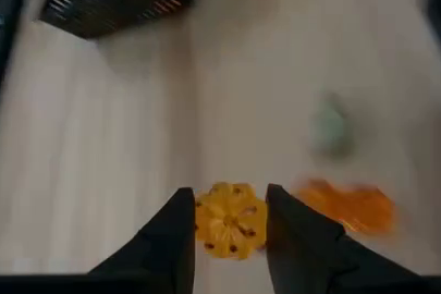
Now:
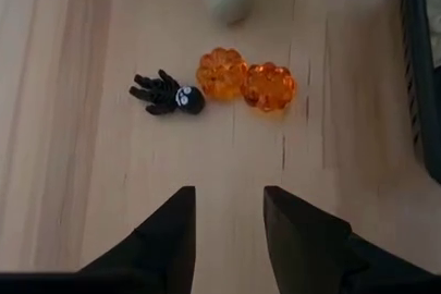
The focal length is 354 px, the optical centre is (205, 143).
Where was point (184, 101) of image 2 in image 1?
hidden
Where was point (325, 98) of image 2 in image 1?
[424, 208]
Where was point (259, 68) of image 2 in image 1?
[349, 190]
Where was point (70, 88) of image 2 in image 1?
hidden
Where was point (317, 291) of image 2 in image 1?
on the gripper
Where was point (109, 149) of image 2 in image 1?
[223, 286]
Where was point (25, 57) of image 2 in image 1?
[141, 208]
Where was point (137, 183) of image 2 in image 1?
out of view
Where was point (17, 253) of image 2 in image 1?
out of view
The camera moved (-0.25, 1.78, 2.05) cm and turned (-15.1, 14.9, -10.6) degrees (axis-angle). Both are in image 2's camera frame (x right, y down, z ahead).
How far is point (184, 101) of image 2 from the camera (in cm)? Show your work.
Same point in image 1: hidden, so can't triangulate
Depth ≈ 15.6 cm
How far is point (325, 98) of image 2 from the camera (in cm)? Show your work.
Same point in image 1: (424, 208)
Lens distortion: small
Corrected for the turn = (424, 208) rotated by (15.1, -14.9, 10.6) degrees = (304, 138)
Disparity in y = 138 - 98 = 40 px
Pixels from centre = 138 - 143 = -5 px
Depth = (focal length * move down - pixels from centre * move ahead) / disparity = (354 * 1.78 - (-5) * 2.05) / 40 = (630.12 - (-10.25)) / 40 = 640.37 / 40 = 16.0 cm
